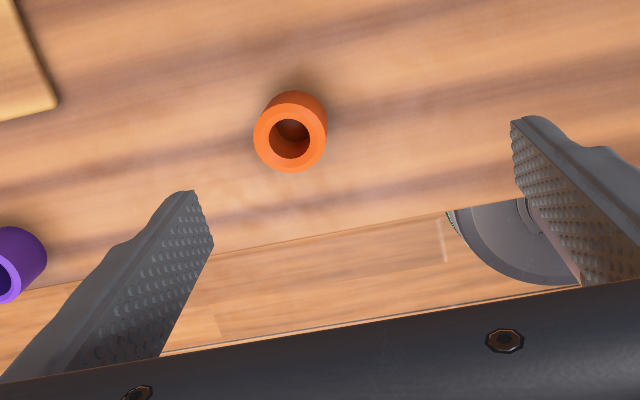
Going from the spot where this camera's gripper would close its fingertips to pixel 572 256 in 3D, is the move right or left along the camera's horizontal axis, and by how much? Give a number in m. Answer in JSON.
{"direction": "right", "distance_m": 0.052}

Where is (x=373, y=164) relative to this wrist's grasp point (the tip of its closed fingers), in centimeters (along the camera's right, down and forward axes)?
(2.0, -1.6, 12.2)

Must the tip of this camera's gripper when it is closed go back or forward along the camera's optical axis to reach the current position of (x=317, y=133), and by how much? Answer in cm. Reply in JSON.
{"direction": "forward", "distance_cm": 8.3}

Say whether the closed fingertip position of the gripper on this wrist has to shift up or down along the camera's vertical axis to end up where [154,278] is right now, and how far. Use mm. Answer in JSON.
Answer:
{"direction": "down", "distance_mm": 27}

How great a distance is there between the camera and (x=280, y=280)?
1.354 meters

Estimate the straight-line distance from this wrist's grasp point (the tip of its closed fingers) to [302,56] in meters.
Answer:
0.125

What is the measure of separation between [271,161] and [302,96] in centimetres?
4.0

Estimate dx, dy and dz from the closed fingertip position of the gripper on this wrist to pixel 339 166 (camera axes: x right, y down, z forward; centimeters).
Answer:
(0.0, -1.5, 12.4)

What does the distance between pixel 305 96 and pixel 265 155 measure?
0.040m

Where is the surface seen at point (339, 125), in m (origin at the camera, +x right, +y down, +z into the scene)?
(0.011, -0.043, 0.299)

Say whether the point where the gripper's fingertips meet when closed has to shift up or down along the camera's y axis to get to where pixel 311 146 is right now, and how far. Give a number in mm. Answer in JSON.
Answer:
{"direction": "up", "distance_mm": 23}

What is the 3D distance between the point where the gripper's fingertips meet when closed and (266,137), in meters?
0.100

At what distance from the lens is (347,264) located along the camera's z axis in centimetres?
132.2

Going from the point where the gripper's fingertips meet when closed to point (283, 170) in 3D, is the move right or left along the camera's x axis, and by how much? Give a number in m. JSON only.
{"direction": "left", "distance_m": 0.031}

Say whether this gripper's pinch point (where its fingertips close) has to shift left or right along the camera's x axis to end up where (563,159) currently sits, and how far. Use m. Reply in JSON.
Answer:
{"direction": "right", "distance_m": 0.052}

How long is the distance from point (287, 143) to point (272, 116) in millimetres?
35

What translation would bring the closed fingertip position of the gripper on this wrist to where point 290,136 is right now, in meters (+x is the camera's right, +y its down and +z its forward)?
(-0.028, -0.032, 0.117)

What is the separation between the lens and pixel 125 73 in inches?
11.60

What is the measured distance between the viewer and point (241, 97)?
11.66 inches

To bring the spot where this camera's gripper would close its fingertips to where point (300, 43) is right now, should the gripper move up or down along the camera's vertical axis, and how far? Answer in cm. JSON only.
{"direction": "up", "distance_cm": 8.0}
